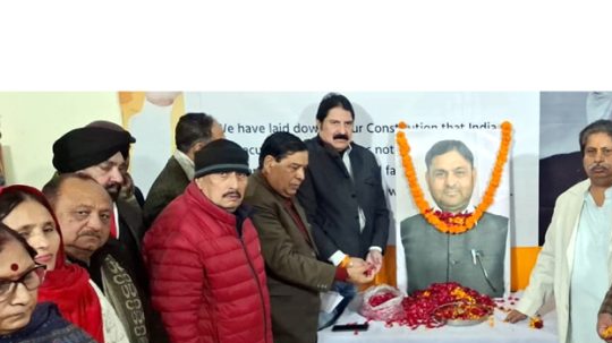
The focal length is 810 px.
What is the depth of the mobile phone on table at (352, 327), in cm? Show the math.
Edges: (331, 328), (369, 326)
Real span: about 14.5 cm
Span in the image = sqrt((369 - 331)^2 + (328 - 326)^2) = 38 px
Depth = focal length * real span / span in the image = 810 * 14.5 / 38 = 309.1 cm
